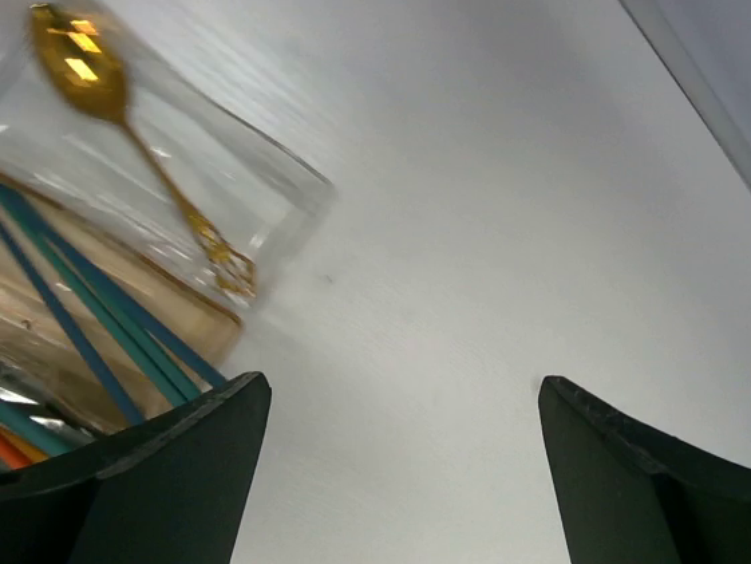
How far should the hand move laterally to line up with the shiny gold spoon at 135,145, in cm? left by 15.0 cm
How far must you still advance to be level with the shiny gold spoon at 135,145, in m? 0.168 m
